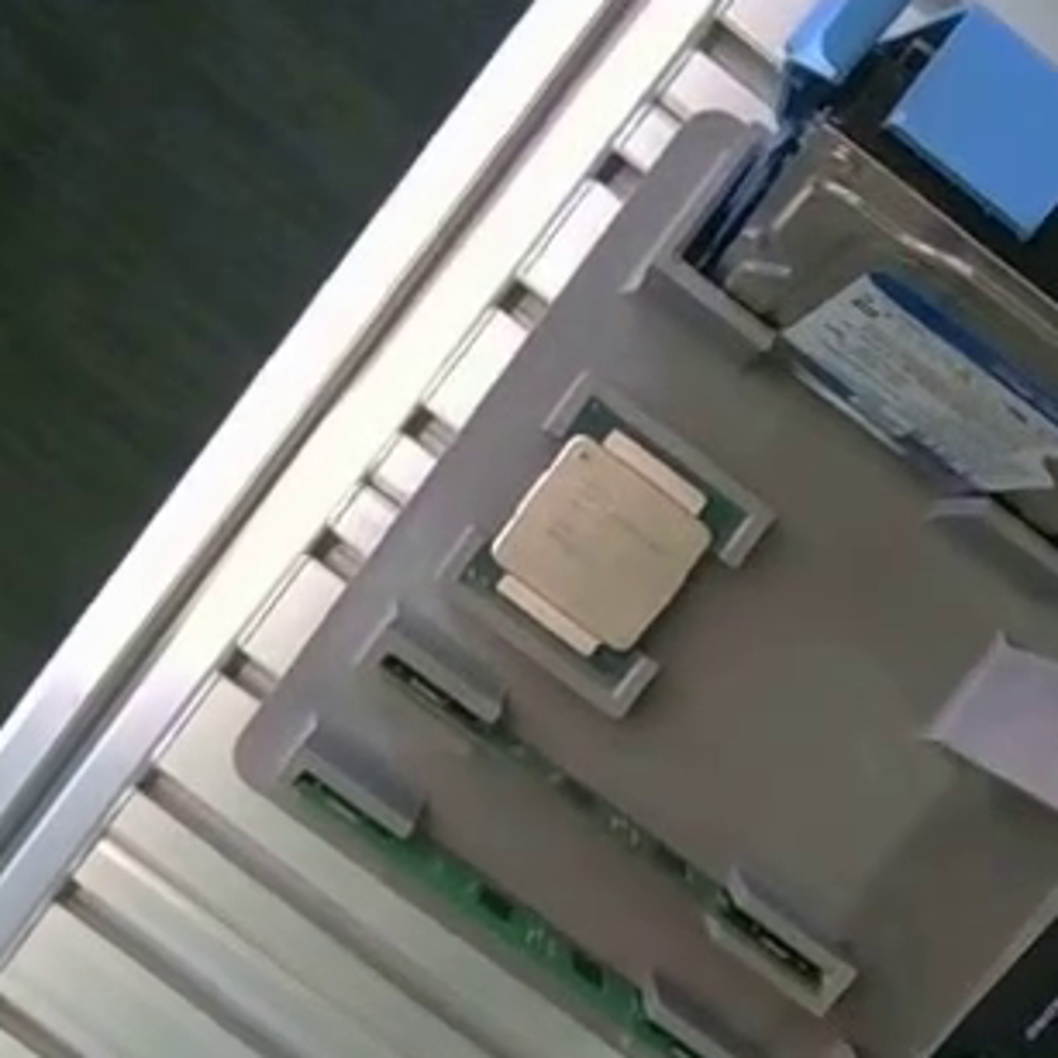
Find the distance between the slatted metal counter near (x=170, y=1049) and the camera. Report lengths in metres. 0.377 metres
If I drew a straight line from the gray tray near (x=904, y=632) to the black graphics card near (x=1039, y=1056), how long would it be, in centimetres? 10.8 centimetres
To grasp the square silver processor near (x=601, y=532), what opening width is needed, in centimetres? 4.3 centimetres
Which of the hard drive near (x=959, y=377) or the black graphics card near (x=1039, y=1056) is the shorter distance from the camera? the hard drive
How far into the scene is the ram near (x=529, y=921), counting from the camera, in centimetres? 35.0 centimetres
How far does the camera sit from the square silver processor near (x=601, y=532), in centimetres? 33.2 centimetres
